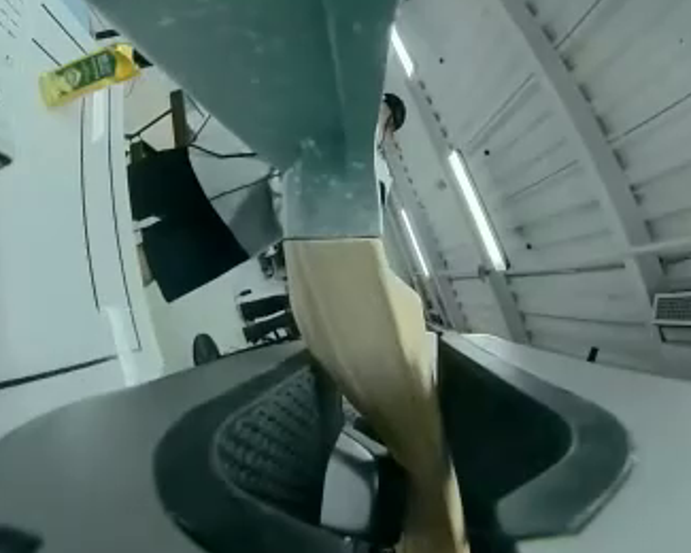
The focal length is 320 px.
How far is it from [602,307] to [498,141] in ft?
5.633

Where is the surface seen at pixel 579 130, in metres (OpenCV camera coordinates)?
(1.376, -0.778, 1.442)

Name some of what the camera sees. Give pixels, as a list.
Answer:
- handle (375, 375)

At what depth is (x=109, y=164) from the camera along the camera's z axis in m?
0.507

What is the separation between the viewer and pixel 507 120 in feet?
7.537

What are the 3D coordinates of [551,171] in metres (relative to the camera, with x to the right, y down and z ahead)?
(1.589, -0.734, 2.066)

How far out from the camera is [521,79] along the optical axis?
188.9 centimetres

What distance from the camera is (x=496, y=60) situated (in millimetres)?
2036

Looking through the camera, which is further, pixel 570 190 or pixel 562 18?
pixel 570 190

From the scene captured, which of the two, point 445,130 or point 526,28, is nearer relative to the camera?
point 526,28

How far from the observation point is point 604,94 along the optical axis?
129.2 cm

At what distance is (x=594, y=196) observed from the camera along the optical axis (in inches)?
69.41

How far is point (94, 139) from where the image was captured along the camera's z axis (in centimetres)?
46.7

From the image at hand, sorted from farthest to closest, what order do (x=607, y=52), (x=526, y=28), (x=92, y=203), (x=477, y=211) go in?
1. (x=477, y=211)
2. (x=526, y=28)
3. (x=607, y=52)
4. (x=92, y=203)

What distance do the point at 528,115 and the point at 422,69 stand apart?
1939 millimetres

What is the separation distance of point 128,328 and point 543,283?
3.248m

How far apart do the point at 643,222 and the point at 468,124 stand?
2066mm

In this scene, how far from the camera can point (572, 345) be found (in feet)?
8.935
